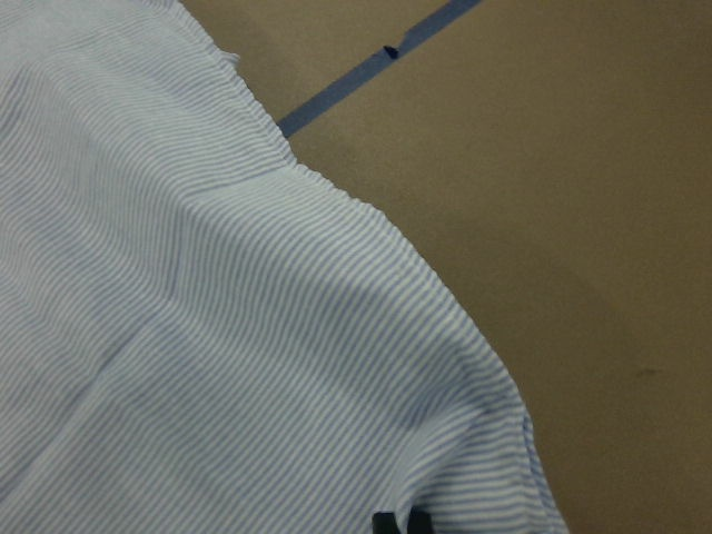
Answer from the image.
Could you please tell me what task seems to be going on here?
The gripper seems to be handling a piece of striped fabric, perhaps to move or fold it.
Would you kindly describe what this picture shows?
A pale cloth with thin stripes lies across a brown surface that has a dark strip running along it, and the dark tips of a gripper show at the bottom edge.
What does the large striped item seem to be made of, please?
It seems to be made of a thin, soft woven fabric.
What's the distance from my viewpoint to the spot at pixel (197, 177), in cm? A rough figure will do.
approximately 18 cm
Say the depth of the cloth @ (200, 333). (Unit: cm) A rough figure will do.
approximately 18 cm
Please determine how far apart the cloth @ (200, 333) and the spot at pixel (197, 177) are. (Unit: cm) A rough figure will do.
approximately 5 cm
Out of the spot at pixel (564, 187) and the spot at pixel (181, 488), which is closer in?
the spot at pixel (181, 488)
